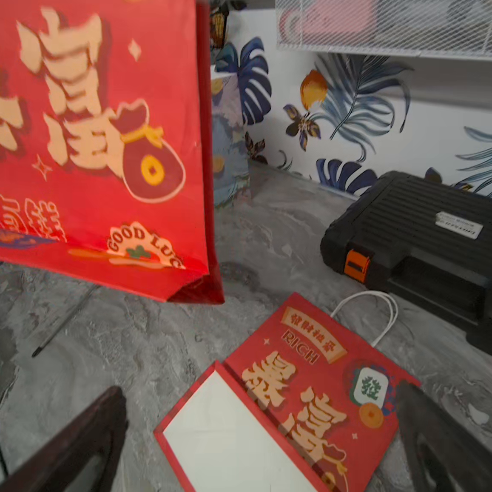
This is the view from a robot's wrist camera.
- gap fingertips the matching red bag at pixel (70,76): 0.179 m
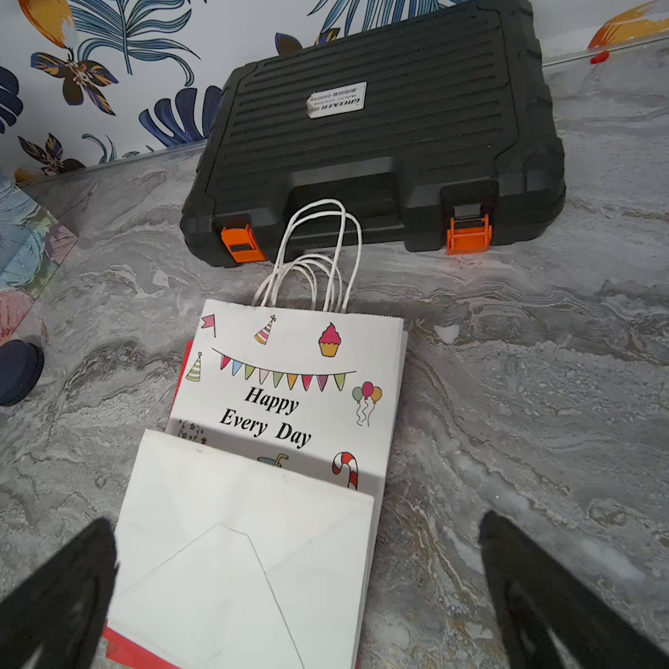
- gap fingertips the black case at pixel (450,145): 0.355 m
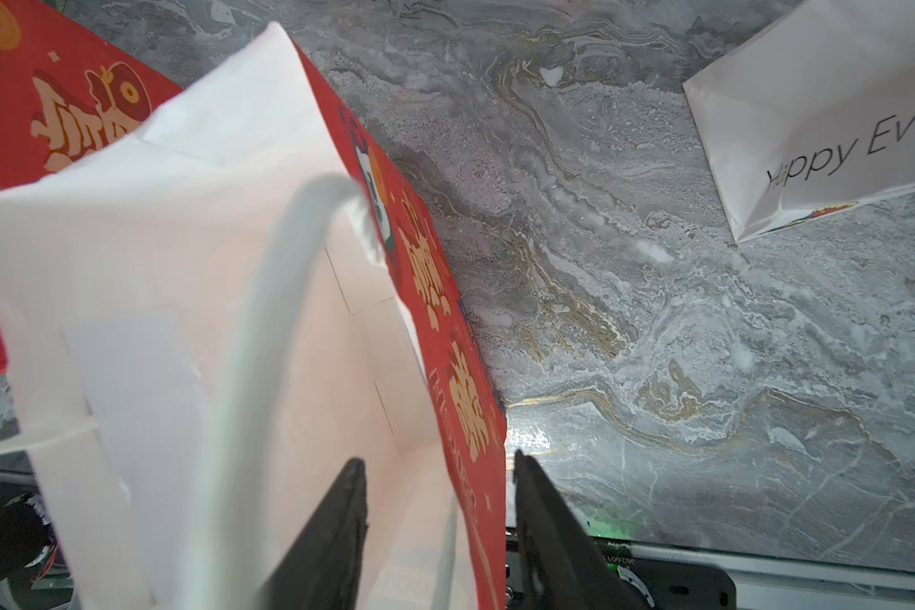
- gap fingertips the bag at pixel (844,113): 0.323 m
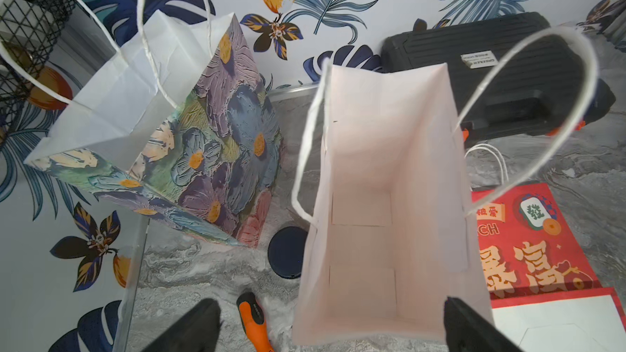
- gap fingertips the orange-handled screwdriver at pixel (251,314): 0.312 m
